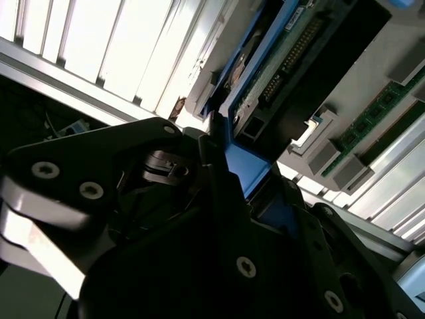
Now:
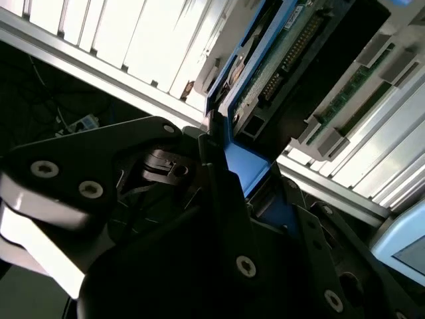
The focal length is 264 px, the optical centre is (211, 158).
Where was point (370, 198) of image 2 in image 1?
[392, 230]
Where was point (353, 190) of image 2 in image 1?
[372, 222]
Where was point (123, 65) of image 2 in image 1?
[99, 78]
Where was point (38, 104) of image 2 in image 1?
[25, 109]
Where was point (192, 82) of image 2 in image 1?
[184, 99]
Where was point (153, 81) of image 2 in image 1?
[135, 97]
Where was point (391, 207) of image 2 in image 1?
[415, 239]
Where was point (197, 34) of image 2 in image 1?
[188, 42]
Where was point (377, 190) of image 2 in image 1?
[400, 222]
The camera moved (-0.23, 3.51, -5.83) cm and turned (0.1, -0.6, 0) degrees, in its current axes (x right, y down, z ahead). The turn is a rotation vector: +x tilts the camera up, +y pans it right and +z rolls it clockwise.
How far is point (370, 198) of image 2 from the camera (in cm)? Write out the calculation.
Same point in image 1: (392, 230)
Lens distortion: small
Without the rotation = (392, 230) rotated by (-0.1, 0.6, 0) degrees = (396, 231)
Parallax in y = 231 - 198 = 33 px
Pixels from centre = 231 - 158 = 73 px
Depth = (focal length * move down - pixels from centre * move ahead) / parallax = (264 * 3.51 - 73 * (-5.83)) / 33 = (926.64 - (-425.59)) / 33 = 1352.23 / 33 = 41.0 cm
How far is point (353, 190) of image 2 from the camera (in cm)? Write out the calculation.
Same point in image 1: (372, 222)
Lens distortion: small
Without the rotation = (372, 222) rotated by (-0.1, 0.6, 0) degrees = (376, 223)
Parallax in y = 223 - 190 = 33 px
Pixels from centre = 223 - 158 = 65 px
Depth = (focal length * move down - pixels from centre * move ahead) / parallax = (264 * 3.51 - 65 * (-5.83)) / 33 = (926.64 - (-378.95)) / 33 = 1305.59 / 33 = 39.6 cm
